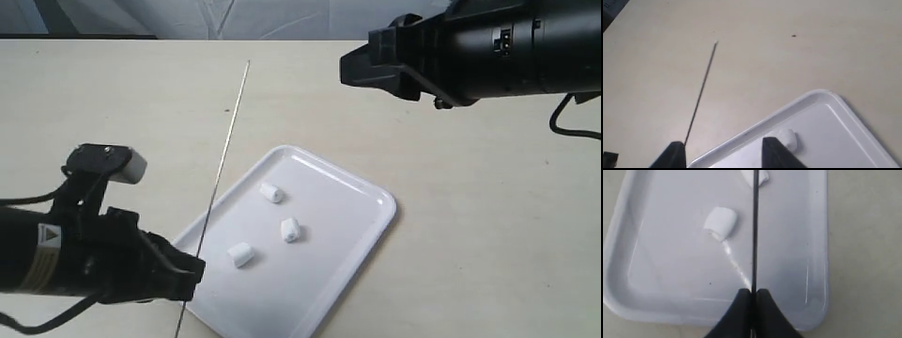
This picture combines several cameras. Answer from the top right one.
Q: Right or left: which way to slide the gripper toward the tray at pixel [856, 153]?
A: Right.
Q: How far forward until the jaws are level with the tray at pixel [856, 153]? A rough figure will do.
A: 0.19 m ahead.
